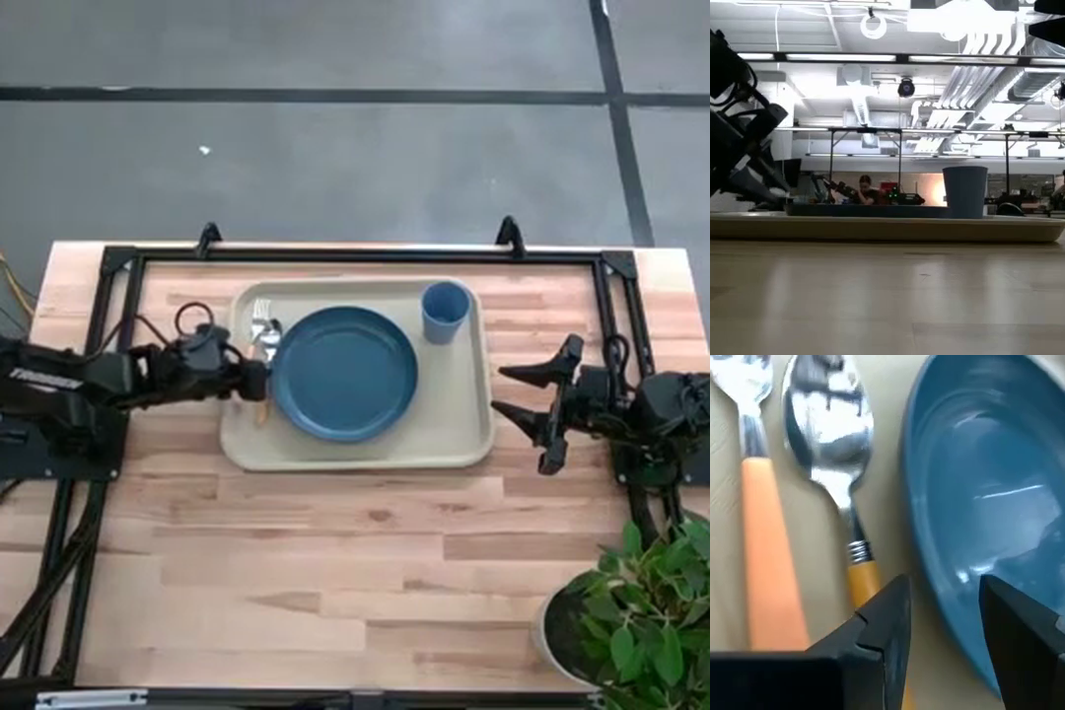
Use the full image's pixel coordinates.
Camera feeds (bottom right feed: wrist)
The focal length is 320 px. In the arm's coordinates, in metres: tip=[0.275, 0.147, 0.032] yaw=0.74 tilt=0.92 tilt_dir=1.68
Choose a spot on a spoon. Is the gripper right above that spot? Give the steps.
Spoon: at (832, 435)
Spot straight below the gripper: (881, 606)
Offset right in the picture ≈ -0.034 m
Offset up in the picture ≈ 0.074 m
Picture right, in the arm's axes = (cos(yaw), sin(yaw)) = (cos(0.74), sin(0.74)) = (0.738, 0.674)
Picture up, in the arm's axes = (-sin(yaw), cos(yaw)) = (-0.674, 0.738)
Move = offset right × picture right + offset up × picture up = -0.034 × (0.738, 0.674) + 0.074 × (-0.674, 0.738) = (-0.075, 0.032) m
Target = tip + move = (0.275, 0.147) + (-0.075, 0.032) = (0.200, 0.179) m
Length of the move = √((-0.075)² + 0.032²) = 0.082 m
Lined up (within 0.02 m)? 0.082 ≥ 0.02, so no
